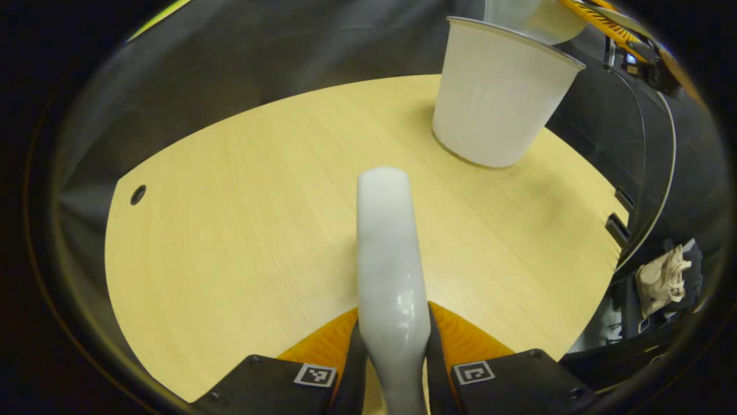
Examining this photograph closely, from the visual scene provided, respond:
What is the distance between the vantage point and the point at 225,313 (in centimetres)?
19.9

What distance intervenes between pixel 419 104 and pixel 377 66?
0.17 m

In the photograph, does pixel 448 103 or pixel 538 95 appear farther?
pixel 448 103

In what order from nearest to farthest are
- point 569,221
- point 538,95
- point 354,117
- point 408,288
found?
point 408,288 → point 538,95 → point 569,221 → point 354,117

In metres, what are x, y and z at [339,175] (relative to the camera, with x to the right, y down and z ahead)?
(-0.041, -0.050, 0.312)

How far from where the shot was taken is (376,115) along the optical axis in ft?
1.32

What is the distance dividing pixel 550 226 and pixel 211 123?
0.69 m

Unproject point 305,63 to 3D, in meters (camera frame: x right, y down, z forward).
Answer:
(-0.142, -0.341, 0.374)

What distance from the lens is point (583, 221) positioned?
27.5 centimetres

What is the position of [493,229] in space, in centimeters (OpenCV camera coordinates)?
(16.5, 3.4, 26.7)

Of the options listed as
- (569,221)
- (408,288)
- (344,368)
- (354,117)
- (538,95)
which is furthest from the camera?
(354,117)

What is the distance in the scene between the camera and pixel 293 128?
0.37 m

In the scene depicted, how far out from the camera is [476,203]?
29.2cm

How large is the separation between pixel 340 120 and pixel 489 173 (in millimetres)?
284

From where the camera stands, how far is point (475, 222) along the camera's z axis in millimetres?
273

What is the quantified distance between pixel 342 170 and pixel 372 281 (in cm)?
22.9

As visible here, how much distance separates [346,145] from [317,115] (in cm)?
12.2

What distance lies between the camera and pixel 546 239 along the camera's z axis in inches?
10.07

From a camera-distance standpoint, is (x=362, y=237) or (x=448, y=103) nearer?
(x=362, y=237)

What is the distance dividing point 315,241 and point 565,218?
396 millimetres

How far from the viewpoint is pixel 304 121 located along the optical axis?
1.270 ft

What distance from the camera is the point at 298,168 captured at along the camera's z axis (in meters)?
0.32

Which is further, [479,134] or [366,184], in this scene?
[479,134]
